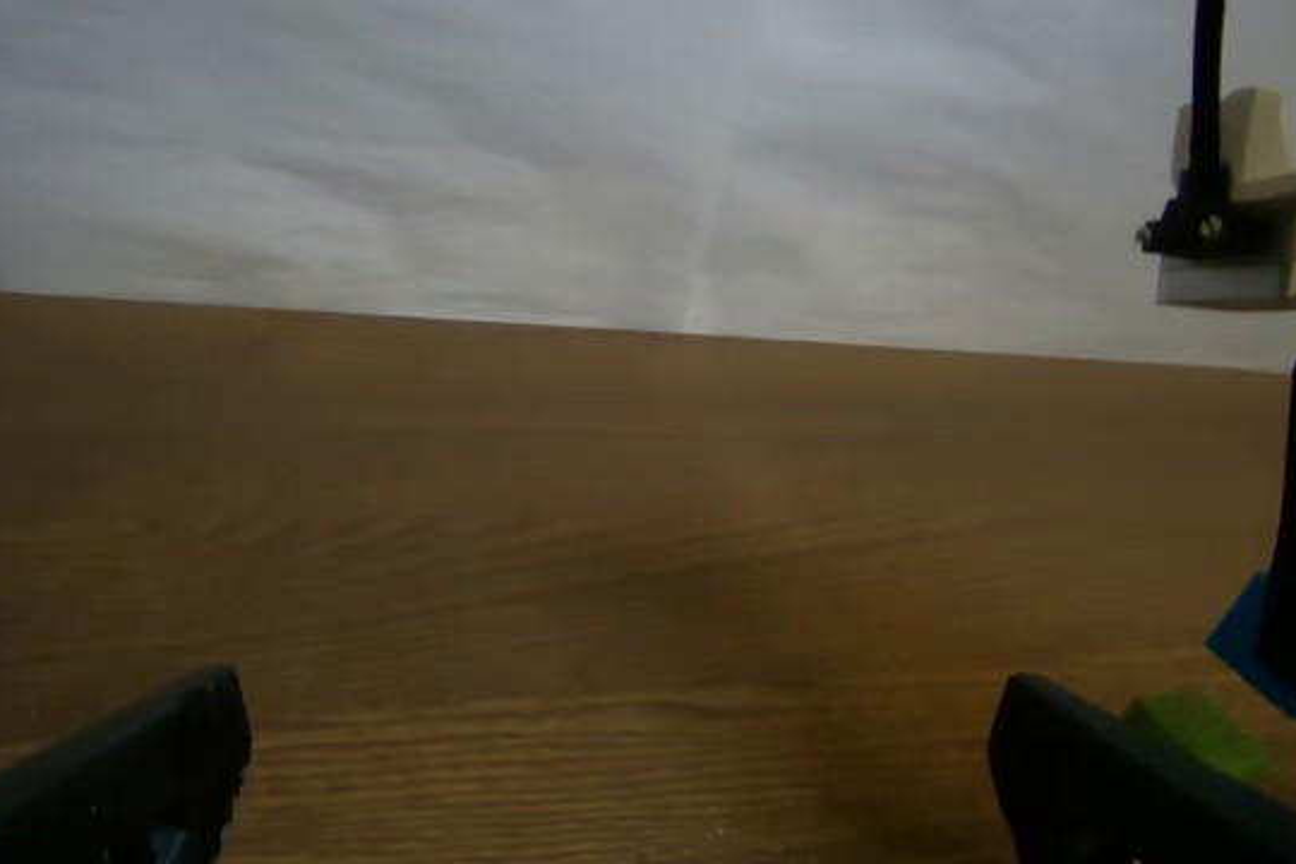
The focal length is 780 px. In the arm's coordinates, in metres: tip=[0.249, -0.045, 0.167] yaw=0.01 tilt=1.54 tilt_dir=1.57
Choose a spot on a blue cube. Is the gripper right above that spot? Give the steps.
Blue cube: at (1258, 651)
Going straight down, the gripper lands: below the image
Gap right in the image ≈ 0.176 m
Gap up in the image ≈ 0.094 m
Image right, in the arm's axes = (cos(yaw), sin(yaw)) = (cos(0.01), sin(0.01)) = (1.000, 0.010)
Image up, in the arm's axes = (-sin(yaw), cos(yaw)) = (-0.010, 1.000)
Move = gap right × image right + gap up × image up = 0.176 × (1.000, 0.010) + 0.094 × (-0.010, 1.000) = (0.175, 0.096) m
New position = tip + move = (0.249, -0.045) + (0.175, 0.096) = (0.424, 0.051) m
Distance to move = √(0.175² + 0.096²) = 0.200 m
Lined up (within 0.02 m)? 0.200 ≥ 0.02, so no
